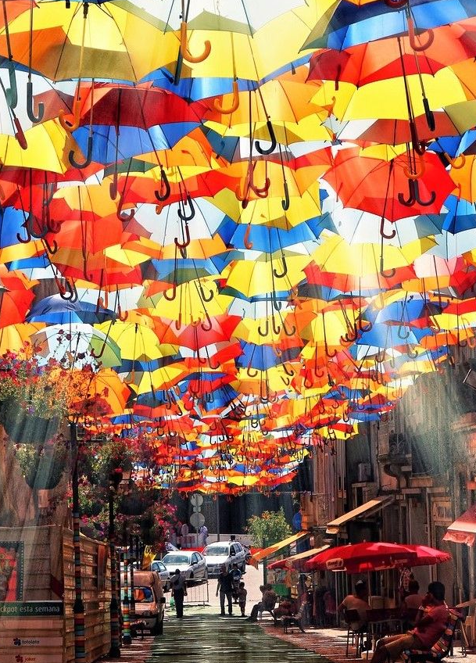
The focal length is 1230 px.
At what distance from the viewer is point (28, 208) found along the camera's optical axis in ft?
41.1

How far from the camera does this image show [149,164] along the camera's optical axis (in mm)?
12286

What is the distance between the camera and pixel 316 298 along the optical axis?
18.5 m

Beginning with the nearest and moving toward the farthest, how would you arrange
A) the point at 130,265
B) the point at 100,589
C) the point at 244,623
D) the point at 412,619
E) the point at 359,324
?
1. the point at 130,265
2. the point at 359,324
3. the point at 412,619
4. the point at 100,589
5. the point at 244,623

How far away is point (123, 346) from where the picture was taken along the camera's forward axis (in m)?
21.1

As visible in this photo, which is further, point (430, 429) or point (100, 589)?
point (430, 429)

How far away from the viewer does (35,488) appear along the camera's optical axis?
2537cm

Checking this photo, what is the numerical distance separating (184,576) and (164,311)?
4677 centimetres

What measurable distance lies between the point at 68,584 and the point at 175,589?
31542 mm

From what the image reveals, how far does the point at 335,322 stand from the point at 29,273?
6624mm

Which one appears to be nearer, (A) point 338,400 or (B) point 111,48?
(B) point 111,48

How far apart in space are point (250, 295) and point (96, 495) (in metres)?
18.3

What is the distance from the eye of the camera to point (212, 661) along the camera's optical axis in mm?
25272

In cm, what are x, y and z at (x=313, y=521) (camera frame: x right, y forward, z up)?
(370, 6073, -930)

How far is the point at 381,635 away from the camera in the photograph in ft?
89.2

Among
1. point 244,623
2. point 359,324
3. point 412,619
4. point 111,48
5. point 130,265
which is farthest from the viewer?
point 244,623

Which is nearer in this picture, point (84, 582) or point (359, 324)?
point (359, 324)

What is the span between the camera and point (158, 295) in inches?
724

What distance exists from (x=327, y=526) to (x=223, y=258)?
26390 millimetres

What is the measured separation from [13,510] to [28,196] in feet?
47.5

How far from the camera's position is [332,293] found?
18.6 m

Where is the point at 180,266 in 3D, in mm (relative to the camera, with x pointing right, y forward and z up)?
(-761, 16168, 848)

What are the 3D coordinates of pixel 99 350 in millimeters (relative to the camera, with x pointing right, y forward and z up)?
(-2476, 21998, -343)
